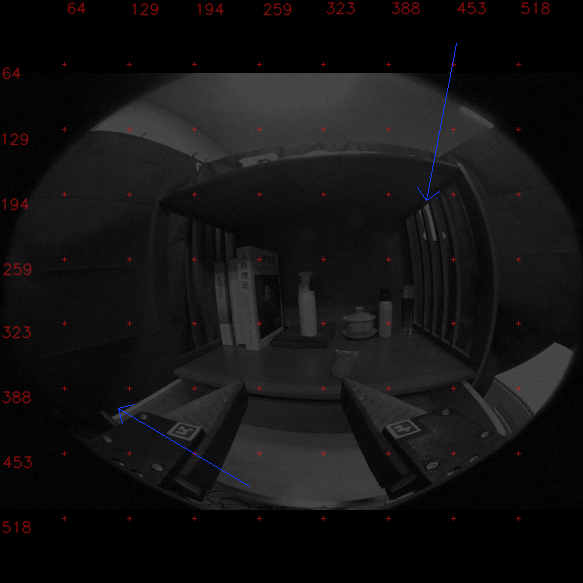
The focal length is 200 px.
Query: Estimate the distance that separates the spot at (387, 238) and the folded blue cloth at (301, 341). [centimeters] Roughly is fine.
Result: 41cm
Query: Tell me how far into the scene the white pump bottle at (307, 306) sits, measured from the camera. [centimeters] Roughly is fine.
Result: 48cm
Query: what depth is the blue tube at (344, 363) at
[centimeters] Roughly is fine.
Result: 27cm
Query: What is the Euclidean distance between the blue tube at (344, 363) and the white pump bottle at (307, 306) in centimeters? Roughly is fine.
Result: 22cm
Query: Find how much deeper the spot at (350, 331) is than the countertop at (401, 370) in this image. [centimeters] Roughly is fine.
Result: 18cm
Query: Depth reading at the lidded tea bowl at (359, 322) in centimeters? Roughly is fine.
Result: 43cm
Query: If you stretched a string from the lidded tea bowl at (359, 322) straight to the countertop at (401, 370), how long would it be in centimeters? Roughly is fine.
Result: 18cm
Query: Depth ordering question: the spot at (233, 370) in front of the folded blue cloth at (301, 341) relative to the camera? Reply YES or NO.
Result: YES
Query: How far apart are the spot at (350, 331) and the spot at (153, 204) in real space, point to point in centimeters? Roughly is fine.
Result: 116cm
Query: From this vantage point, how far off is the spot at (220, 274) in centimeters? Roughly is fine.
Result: 47cm
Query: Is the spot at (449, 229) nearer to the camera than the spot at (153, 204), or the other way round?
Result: the spot at (449, 229)
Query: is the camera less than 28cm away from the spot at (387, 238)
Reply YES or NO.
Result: NO
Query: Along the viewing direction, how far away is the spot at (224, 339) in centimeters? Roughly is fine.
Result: 47cm
